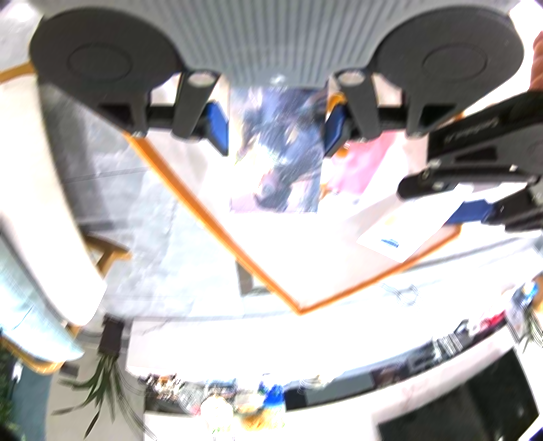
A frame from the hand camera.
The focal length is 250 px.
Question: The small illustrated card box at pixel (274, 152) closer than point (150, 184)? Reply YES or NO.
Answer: YES.

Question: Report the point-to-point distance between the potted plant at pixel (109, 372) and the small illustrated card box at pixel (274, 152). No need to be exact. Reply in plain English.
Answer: A string stretched from the potted plant at pixel (109, 372) to the small illustrated card box at pixel (274, 152) would measure 1.41 m.

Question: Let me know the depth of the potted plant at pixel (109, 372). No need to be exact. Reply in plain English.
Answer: The camera is separated from the potted plant at pixel (109, 372) by 0.88 m.

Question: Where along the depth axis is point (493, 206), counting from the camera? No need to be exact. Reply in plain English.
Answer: In camera coordinates, point (493, 206) has a depth of 0.14 m.

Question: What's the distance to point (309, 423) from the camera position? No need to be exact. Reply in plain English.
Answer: From the lens, point (309, 423) is about 0.93 m away.

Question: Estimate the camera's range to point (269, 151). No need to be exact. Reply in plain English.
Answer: The camera is separated from point (269, 151) by 0.12 m.

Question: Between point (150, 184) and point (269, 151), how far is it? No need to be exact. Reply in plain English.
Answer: Measured point to point, point (269, 151) and point (150, 184) are 0.67 m apart.

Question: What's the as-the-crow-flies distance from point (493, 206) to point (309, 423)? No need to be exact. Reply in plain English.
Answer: Measured point to point, point (493, 206) and point (309, 423) are 1.31 m apart.

